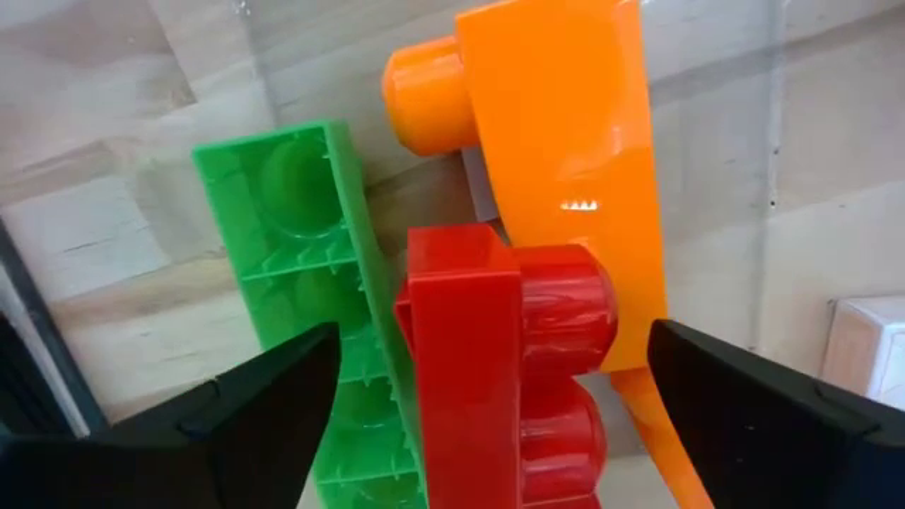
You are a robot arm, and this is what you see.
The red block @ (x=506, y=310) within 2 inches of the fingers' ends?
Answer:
yes
